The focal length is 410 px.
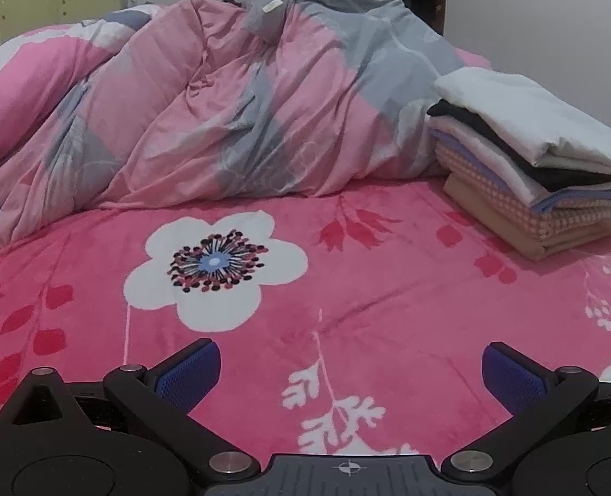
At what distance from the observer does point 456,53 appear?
2.310ft

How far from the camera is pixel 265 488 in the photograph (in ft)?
0.184

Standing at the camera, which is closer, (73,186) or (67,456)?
(67,456)

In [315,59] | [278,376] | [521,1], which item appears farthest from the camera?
[521,1]

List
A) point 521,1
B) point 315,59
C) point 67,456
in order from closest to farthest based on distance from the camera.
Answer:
point 67,456
point 315,59
point 521,1

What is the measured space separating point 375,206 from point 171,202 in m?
0.322

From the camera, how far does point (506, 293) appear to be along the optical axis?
0.426 meters

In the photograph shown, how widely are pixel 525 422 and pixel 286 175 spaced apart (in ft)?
1.925

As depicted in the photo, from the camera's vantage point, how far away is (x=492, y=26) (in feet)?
4.836

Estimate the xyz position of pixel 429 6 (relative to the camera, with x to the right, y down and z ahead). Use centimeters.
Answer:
(64.6, -133.3, 187.6)

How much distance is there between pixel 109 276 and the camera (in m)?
0.484

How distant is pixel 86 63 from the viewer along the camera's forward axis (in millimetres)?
613

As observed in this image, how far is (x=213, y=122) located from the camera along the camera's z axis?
1.964ft

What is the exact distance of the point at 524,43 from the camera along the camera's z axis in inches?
52.36

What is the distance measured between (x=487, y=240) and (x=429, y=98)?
10.96 inches

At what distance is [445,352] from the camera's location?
0.353m

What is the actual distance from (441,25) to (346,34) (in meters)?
1.464

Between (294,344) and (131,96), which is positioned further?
(131,96)

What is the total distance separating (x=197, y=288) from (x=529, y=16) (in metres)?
1.614

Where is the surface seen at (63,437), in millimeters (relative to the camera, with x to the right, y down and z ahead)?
(-47, 36, 62)

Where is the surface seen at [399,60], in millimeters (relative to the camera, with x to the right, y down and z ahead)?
(169, -352, 689)

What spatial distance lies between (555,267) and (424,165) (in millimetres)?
309

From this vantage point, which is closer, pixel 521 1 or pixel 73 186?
pixel 73 186
